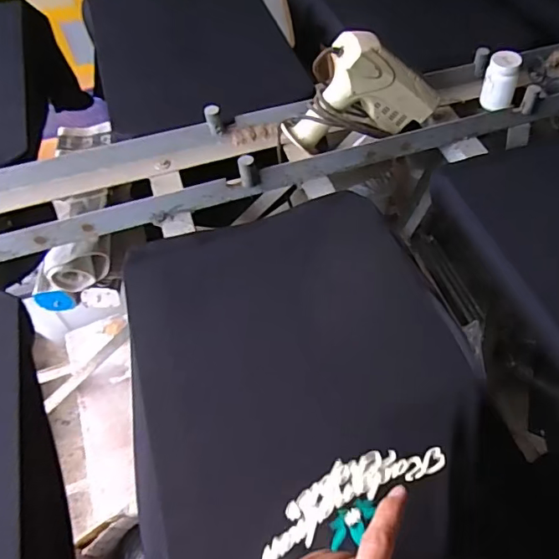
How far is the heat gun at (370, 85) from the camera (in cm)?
85.5
